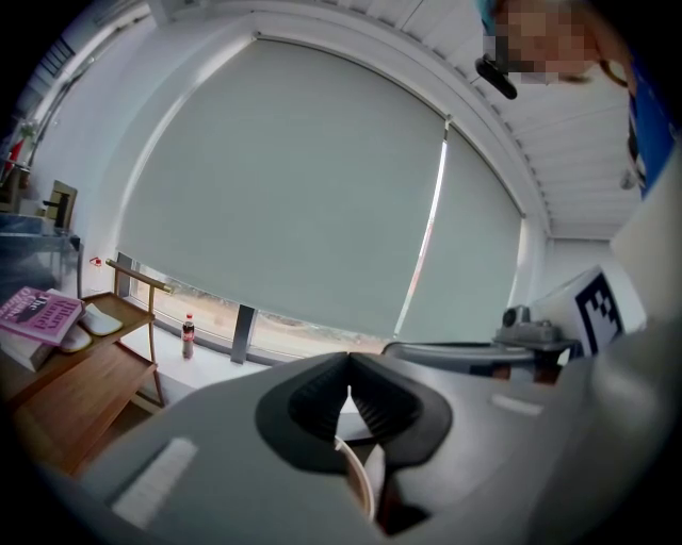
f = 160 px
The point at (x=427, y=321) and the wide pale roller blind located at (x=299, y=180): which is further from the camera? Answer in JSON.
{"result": "point at (x=427, y=321)"}
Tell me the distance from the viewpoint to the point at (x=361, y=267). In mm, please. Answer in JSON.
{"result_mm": 818}
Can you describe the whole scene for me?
A wide-angle camera looks past a pair of black gripper fingers towards a large window mostly covered by pale blinds, with a bottle of dark drink standing on the sill. On the left is a wooden shelf unit with books on it, and a person with a blurred face leans in at the upper right. A black-and-white square marker can be seen on the right, under a white ceiling.
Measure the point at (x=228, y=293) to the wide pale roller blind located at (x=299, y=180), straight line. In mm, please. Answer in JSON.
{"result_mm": 624}
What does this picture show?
It is a fisheye view past a dark gripper into a bright room with drawn window blinds, a wooden shelf unit on the left and part of a person at the upper right.
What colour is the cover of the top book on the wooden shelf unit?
The cover is pinkish purple.
